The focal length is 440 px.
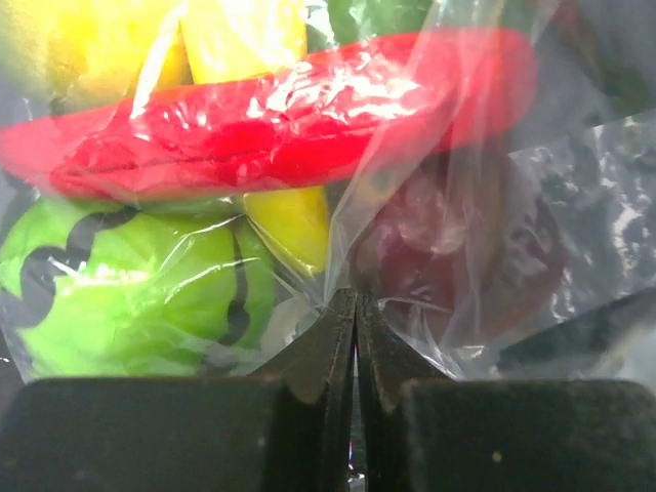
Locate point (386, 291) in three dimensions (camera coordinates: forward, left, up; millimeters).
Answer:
(152, -21, -16)

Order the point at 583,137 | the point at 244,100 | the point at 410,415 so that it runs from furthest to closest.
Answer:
the point at 583,137, the point at 244,100, the point at 410,415

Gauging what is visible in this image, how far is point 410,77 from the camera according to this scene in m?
0.106

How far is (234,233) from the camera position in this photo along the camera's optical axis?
12.6 cm

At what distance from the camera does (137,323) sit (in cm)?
11.7

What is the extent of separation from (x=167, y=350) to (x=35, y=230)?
0.047m

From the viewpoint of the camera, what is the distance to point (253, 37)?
112mm

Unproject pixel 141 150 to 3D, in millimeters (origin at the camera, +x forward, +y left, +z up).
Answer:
(108, 44, 23)

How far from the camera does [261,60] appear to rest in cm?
11.2

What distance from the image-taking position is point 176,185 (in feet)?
0.359

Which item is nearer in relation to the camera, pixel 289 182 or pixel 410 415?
pixel 410 415

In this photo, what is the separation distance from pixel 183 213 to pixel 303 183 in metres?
0.034

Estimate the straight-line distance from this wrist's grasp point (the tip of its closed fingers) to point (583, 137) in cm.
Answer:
10.1

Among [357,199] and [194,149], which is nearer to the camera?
[194,149]

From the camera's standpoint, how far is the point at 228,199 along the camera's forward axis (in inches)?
4.70

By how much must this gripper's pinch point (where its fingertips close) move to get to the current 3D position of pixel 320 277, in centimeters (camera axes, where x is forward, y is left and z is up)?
(-1.0, 1.1, 0.9)

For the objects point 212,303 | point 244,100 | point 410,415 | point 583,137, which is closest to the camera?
point 410,415

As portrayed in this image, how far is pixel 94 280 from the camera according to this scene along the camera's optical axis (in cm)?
11.7

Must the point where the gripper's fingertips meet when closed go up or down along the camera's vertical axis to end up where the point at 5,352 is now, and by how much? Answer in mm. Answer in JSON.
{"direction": "down", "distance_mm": 26}

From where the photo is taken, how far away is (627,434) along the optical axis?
0.029 meters

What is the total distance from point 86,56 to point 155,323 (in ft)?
0.238

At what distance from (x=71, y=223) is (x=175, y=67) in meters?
0.048

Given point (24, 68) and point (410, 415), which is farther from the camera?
point (24, 68)

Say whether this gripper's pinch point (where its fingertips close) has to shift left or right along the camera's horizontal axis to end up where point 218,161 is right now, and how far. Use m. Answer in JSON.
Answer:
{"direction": "left", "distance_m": 0.034}

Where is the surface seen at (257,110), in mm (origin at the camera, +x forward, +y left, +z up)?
(103, 16, 31)

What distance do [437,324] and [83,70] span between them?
135 millimetres
